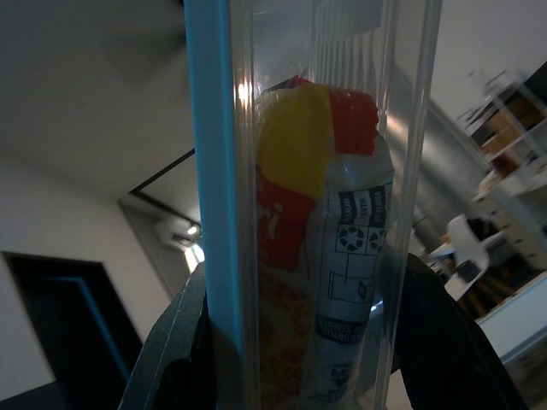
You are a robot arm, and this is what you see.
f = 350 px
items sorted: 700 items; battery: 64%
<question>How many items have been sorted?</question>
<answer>700 items have been sorted.</answer>
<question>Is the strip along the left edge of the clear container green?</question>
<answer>No, it's light blue.</answer>
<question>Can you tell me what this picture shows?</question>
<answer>A tilted indoor view shows a snack-style packet inside a clear container with a blue edge, held between dark gripper fingers, with a blurry room and shelves behind.</answer>
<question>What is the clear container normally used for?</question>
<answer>Storing or holding things</answer>
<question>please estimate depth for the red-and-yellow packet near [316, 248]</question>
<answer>Roughly 0.075m.</answer>
